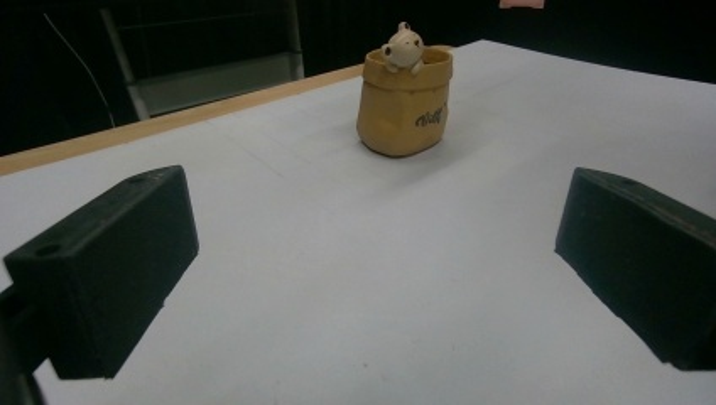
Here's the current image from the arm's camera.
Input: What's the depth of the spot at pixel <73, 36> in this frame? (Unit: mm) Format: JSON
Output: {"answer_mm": 1280}
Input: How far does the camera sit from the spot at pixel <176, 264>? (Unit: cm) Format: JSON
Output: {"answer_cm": 8.1}
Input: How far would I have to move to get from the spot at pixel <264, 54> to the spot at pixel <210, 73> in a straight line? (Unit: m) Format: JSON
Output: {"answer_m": 0.275}
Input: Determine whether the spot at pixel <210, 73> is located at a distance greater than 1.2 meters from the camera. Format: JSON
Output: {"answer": true}
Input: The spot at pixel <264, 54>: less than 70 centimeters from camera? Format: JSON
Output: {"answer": false}
